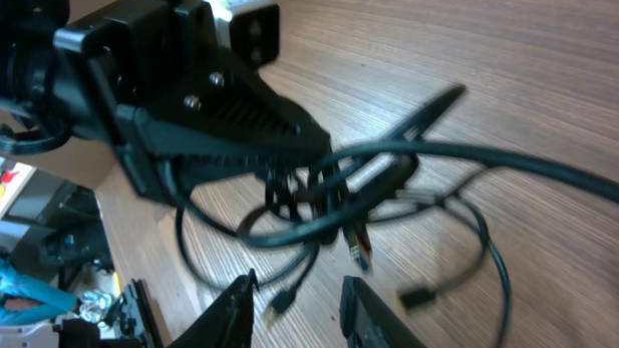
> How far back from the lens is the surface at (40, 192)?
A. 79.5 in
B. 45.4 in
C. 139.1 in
A
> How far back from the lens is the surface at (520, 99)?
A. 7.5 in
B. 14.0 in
B
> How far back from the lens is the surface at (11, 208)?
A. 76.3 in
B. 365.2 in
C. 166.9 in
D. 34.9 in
A
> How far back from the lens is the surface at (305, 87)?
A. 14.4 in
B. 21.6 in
B
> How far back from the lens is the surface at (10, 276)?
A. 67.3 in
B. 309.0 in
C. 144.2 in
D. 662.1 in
A
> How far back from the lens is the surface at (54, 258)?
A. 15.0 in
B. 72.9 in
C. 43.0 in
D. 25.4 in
B
